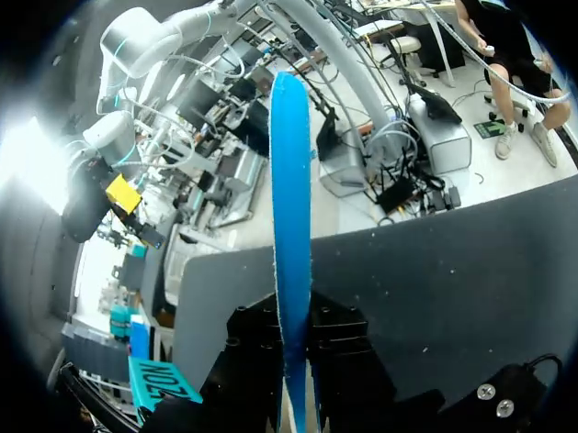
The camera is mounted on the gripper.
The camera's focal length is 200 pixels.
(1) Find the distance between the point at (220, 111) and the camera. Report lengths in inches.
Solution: 73.6 in
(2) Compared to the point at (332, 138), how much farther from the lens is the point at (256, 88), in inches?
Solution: 99.8 in
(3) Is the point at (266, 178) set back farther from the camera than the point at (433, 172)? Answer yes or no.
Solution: yes
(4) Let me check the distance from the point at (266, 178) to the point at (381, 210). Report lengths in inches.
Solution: 52.7 in
